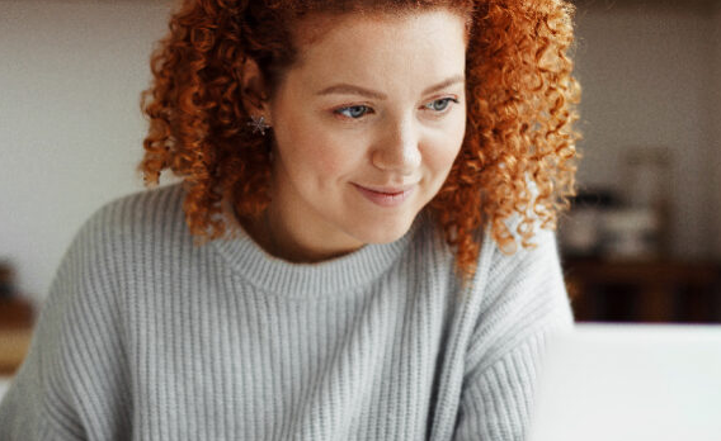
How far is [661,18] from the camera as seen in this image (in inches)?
118

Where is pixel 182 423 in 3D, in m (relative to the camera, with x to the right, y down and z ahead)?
(-0.17, 0.19, 1.20)

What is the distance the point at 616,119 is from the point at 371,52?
2.00m

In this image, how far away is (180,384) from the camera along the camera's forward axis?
3.96 ft

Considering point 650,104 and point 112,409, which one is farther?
point 650,104

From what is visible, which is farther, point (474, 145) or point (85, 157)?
point (85, 157)

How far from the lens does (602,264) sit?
2724 millimetres

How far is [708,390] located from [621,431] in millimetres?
38

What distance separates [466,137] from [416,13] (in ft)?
0.63

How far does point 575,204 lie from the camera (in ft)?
9.40

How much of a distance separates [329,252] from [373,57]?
26cm

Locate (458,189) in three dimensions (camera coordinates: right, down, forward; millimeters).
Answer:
(94, -29, 1233)

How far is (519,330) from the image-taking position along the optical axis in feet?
3.85

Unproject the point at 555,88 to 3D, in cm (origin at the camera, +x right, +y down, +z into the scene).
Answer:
(19, -13, 126)

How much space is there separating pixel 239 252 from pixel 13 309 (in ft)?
5.20

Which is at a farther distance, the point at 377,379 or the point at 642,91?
the point at 642,91

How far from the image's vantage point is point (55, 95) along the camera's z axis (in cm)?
291

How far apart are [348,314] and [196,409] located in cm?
17

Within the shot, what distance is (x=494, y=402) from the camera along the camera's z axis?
1.14 m

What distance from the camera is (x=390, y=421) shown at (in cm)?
120

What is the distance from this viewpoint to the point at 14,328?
267cm
